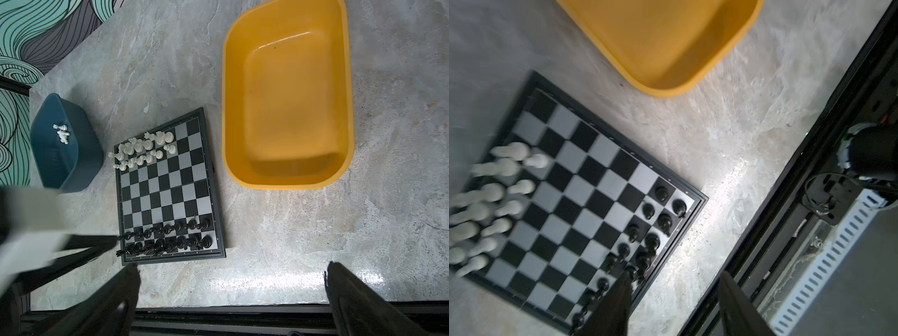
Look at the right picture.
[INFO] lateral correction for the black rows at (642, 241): left
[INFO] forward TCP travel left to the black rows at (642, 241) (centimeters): 12
